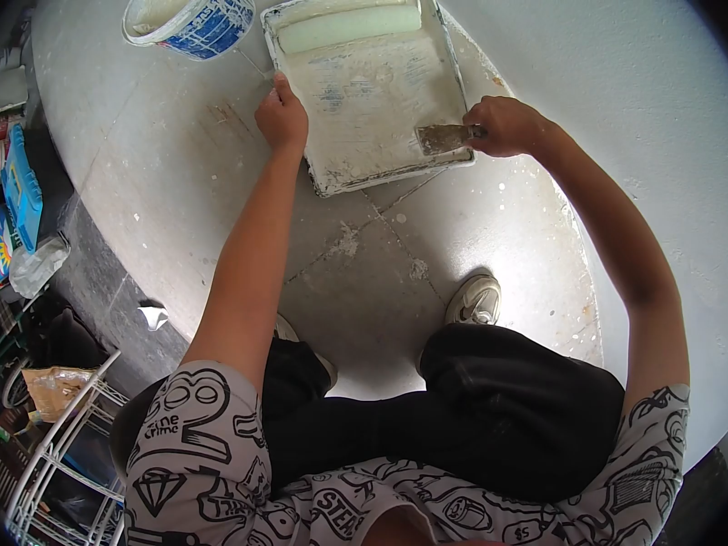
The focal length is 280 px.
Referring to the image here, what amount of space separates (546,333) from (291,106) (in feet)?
2.495

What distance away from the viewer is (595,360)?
2.234 ft

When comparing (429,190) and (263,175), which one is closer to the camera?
(263,175)

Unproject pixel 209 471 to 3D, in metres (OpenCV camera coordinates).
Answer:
(-0.100, 0.132, 0.129)

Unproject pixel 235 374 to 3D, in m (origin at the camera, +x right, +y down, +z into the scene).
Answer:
(-0.104, 0.083, 0.201)

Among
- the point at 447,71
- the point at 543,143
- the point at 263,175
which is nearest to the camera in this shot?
the point at 543,143

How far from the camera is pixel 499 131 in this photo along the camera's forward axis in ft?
0.966

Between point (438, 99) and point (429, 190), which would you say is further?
point (429, 190)

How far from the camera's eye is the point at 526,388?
195 mm

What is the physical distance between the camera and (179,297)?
595 mm

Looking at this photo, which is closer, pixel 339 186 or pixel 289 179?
pixel 289 179

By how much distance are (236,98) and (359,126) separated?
0.244 m

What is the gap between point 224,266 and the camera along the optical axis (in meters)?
0.275

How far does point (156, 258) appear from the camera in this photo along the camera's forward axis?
547mm

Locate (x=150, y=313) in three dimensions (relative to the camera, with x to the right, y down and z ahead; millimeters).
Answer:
(-598, 115, 612)

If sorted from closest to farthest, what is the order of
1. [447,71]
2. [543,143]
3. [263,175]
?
[543,143] < [263,175] < [447,71]

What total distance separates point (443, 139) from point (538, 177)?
9.22 inches

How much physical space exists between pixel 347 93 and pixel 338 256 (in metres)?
0.303

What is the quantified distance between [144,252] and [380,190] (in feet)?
1.935

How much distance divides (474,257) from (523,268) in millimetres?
132

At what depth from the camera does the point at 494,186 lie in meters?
0.474

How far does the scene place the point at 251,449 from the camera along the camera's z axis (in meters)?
0.176

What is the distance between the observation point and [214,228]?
518mm
